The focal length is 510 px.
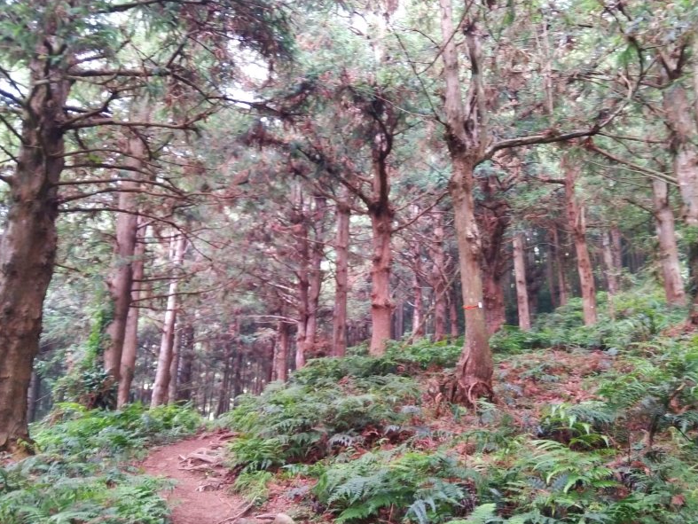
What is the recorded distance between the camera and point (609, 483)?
3.54m

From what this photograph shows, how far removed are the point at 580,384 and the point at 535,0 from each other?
20.7 ft

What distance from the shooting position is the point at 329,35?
40.8 ft

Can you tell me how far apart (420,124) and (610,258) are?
43.3 ft

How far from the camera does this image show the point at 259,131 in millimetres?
11373

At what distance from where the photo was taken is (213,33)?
8395 millimetres

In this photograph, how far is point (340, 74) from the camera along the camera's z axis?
35.9ft

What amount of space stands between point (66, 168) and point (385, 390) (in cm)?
589

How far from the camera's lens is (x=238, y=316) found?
22.0m

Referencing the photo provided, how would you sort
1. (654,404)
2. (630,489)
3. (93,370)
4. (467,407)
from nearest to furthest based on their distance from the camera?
(630,489) → (654,404) → (467,407) → (93,370)

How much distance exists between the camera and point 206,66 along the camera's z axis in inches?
376

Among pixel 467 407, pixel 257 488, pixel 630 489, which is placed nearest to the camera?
pixel 630 489

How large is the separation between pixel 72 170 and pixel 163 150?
193 cm

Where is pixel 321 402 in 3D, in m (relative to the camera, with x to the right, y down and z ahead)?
(-0.41, 2.15, 7.60)

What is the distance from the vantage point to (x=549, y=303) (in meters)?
29.0

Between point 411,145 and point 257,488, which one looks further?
point 411,145

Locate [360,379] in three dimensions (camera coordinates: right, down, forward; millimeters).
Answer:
(227, 2260, 9609)

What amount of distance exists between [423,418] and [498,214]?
9.46 meters

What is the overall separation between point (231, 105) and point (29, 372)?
5.39 m

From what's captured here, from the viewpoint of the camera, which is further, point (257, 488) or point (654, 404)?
point (257, 488)

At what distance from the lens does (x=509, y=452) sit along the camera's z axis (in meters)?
4.88

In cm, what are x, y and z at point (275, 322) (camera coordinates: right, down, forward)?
(-310, 258, 2138)
